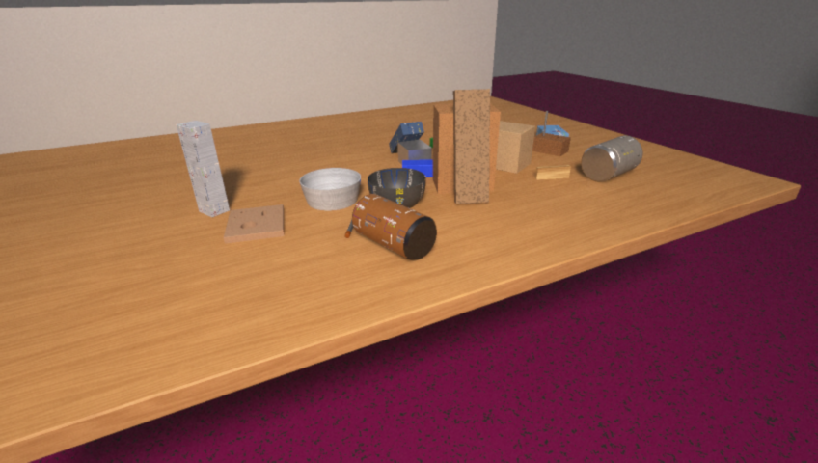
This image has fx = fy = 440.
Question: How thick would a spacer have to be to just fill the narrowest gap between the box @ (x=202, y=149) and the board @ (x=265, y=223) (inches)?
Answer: 0.8

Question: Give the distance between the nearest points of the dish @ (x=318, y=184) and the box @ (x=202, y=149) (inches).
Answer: 5.0

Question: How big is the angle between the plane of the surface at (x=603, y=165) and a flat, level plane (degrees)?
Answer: 90

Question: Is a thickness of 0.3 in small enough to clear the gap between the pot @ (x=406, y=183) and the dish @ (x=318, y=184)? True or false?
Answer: True.

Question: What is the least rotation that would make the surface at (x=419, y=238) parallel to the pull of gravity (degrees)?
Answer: 0

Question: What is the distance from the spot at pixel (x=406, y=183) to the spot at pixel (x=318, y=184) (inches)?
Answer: 6.7

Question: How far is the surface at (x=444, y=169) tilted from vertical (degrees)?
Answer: 0

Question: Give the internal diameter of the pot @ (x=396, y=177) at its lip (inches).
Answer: 4.1

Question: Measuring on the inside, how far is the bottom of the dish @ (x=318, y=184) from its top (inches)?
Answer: 1.6

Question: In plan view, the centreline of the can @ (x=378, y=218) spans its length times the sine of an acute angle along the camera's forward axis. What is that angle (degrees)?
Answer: 46

